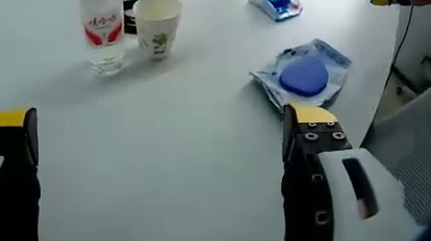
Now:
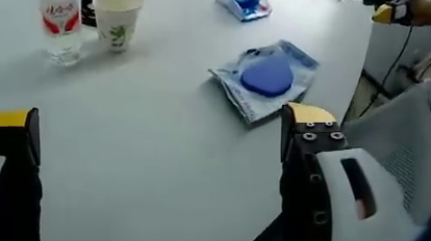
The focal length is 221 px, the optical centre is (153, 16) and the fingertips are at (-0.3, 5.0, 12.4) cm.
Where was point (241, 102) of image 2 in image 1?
[282, 104]
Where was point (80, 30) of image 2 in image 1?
[123, 40]
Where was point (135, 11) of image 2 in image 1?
[176, 19]
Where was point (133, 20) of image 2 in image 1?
[174, 28]
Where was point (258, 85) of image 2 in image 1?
[296, 86]
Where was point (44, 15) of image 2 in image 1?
[86, 26]
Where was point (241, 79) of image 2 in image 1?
[279, 80]
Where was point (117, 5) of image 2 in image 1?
[158, 14]
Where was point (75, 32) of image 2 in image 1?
[118, 43]
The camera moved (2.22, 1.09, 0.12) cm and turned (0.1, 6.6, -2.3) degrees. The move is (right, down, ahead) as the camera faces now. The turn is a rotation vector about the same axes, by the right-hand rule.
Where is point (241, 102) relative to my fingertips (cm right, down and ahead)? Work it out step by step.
In image 1: (282, 104)
Lens distortion: too large to triangulate
Depth by eye ≈ 26.0 cm
Right of the camera ≈ 11.6 cm
Down from the camera ≈ 11.5 cm
From the fingertips = (right, down, depth) − fingertips = (11.6, 11.5, 26.0) − (-0.3, 5.0, 12.4) = (11.9, 6.5, 13.6) cm
Between the fingers? no
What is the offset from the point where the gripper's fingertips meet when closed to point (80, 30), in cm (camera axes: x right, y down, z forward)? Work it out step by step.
In image 1: (123, 40)
Lens distortion: too large to triangulate
Depth by eye ≈ 28.4 cm
Right of the camera ≈ -9.8 cm
Down from the camera ≈ 1.9 cm
From the fingertips = (right, down, depth) − fingertips = (-9.8, 1.9, 28.4) − (-0.3, 5.0, 12.4) = (-9.5, -3.1, 16.0) cm
Between the fingers? no
